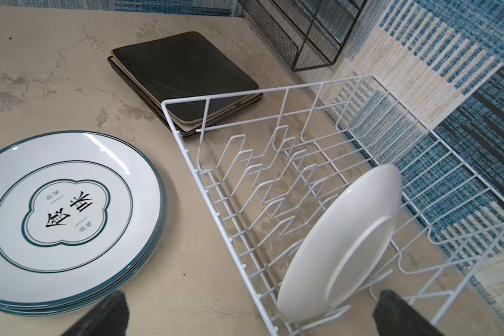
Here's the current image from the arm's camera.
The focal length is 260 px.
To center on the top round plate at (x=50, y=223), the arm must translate left.
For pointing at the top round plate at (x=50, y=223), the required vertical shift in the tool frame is down.
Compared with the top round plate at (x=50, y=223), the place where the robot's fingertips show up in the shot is lower.
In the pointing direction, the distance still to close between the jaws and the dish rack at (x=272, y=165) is 35 centimetres.
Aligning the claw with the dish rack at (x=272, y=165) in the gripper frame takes 4 centimetres right and 12 centimetres down.
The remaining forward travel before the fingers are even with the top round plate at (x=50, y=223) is 17 centimetres.
